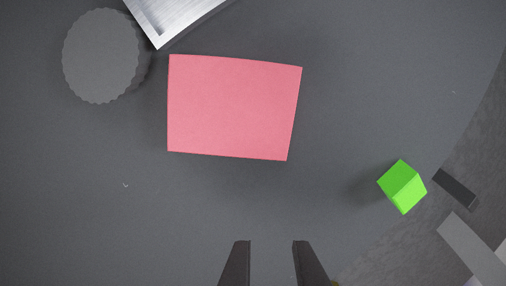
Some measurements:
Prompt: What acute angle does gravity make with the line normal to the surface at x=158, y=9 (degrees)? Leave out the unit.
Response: 0

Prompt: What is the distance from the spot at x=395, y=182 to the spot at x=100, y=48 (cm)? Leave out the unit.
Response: 20

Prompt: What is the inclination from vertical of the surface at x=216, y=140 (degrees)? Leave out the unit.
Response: 90

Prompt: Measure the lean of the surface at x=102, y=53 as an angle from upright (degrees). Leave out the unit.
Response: 90

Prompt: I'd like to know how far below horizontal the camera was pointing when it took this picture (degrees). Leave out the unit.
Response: 68

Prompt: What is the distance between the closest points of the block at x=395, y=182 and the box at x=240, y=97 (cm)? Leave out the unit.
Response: 8

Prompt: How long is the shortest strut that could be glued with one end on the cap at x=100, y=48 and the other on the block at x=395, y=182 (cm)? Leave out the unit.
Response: 18

